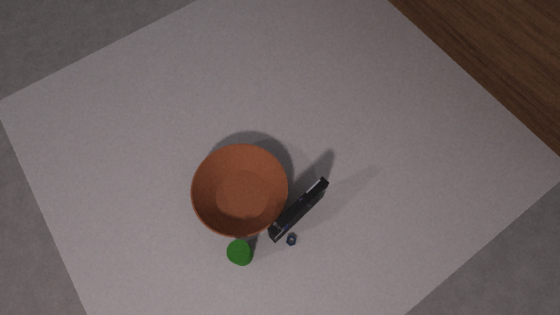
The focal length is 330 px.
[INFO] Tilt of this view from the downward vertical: 21°
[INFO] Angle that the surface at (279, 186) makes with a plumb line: 35°
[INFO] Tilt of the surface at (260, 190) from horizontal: 0°
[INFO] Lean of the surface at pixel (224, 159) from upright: 35°
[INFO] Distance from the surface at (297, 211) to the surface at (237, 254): 12 centimetres
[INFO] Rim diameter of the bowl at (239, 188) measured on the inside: 16 centimetres
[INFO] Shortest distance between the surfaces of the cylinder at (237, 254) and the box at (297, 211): 4 centimetres
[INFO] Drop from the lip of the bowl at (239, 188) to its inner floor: 5 centimetres
